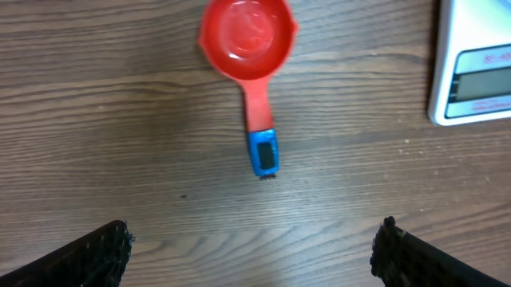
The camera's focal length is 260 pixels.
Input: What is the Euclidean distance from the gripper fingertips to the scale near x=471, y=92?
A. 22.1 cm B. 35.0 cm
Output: A
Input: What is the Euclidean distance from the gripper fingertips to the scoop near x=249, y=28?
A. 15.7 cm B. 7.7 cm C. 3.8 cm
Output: A
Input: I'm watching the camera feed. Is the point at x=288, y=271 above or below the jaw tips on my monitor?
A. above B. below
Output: B
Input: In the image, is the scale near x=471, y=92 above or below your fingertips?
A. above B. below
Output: A
